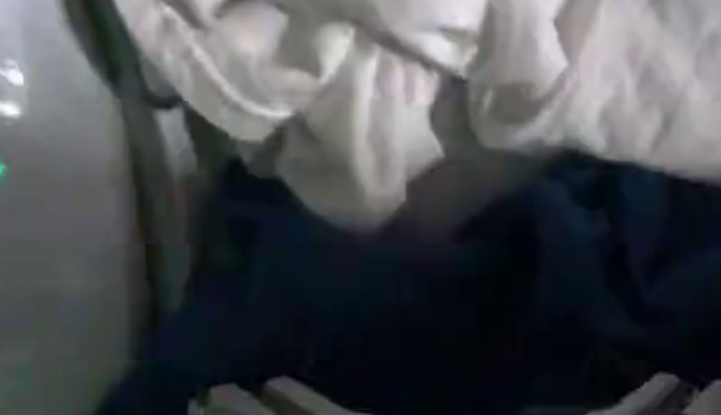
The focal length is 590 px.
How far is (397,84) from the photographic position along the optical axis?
242 mm

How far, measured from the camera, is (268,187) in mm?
298

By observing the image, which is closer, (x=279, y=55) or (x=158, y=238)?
(x=279, y=55)

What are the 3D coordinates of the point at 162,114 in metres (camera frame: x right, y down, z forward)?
(-0.106, -0.051, 0.328)

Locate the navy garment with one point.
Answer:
(711,293)

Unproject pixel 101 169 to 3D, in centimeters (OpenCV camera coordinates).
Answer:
(-13.6, -2.1, 32.6)

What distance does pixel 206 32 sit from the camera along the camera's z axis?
0.813 ft

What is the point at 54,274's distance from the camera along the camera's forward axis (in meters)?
0.325

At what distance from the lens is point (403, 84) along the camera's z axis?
0.242 metres

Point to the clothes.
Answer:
[569,169]

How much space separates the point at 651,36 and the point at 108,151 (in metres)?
0.273

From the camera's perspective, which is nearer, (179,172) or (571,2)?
(571,2)

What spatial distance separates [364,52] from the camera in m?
0.238

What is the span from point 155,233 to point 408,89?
0.606ft

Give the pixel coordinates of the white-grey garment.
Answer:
(445, 29)

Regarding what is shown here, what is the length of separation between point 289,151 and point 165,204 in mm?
103

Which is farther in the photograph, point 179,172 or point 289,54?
point 179,172

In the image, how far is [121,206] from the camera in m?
0.338

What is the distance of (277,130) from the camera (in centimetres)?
27.6

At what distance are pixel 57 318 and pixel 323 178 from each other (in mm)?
172
